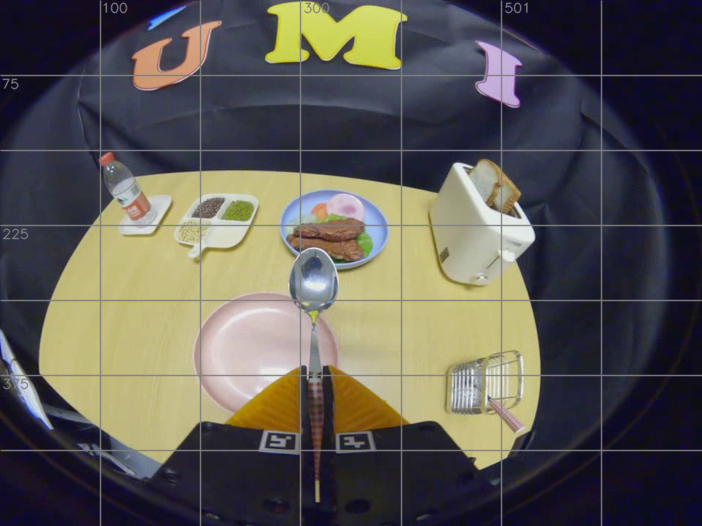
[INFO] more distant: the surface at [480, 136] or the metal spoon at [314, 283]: the surface at [480, 136]
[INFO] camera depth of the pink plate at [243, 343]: 11.3 in
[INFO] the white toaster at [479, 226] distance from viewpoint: 12.6 in
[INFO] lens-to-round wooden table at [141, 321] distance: 10.3 in
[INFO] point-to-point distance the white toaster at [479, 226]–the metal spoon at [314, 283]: 11.3 in
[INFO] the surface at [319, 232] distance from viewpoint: 15.6 in
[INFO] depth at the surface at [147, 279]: 12.4 in
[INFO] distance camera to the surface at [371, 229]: 18.4 in
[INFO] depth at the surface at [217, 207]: 17.1 in
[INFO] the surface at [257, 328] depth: 12.1 in
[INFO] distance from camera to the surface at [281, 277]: 14.9 in
